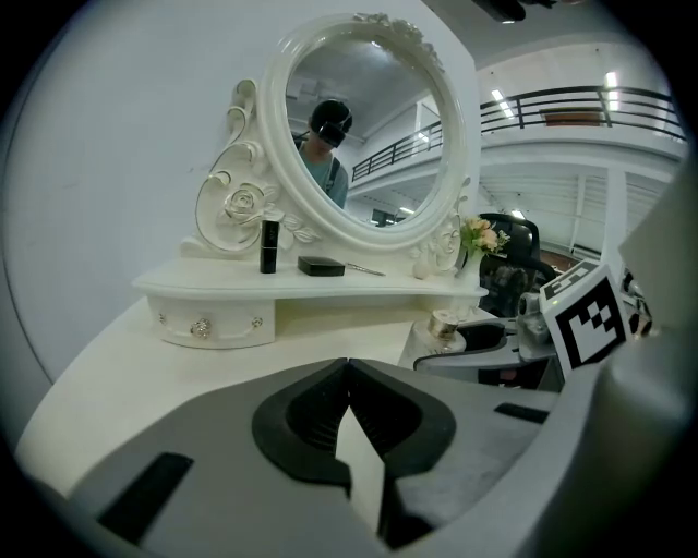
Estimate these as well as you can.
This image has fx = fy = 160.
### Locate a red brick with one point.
not in the image

### Point to any container, then give the depth in centimeters.
(x=446, y=326), 15.8 cm

